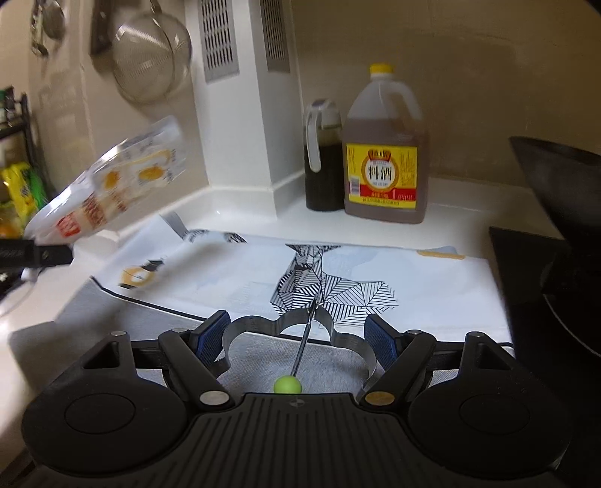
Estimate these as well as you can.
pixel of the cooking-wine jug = (385, 161)
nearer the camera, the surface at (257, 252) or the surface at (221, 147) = surface at (257, 252)
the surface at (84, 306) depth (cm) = 29
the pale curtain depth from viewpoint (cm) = no pale curtain visible
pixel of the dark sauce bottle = (323, 161)
